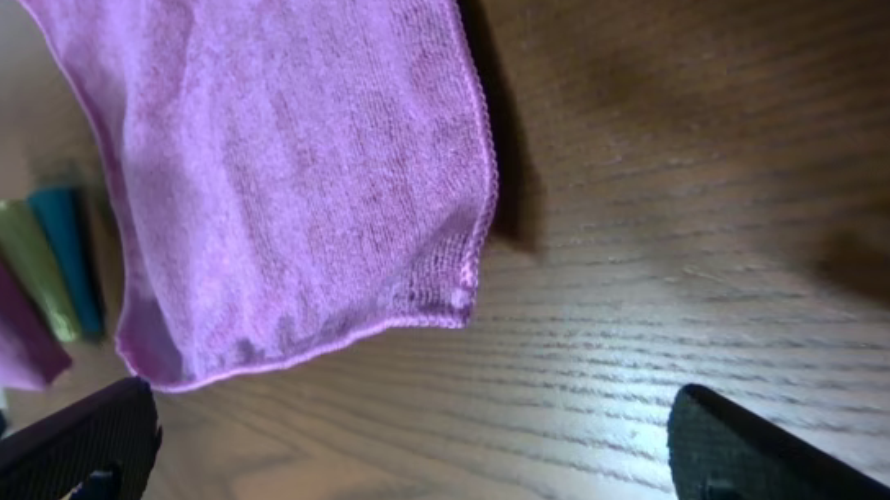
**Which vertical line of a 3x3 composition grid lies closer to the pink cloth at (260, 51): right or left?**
left

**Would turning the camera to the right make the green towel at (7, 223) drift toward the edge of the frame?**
yes

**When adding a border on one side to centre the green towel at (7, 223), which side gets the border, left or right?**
left

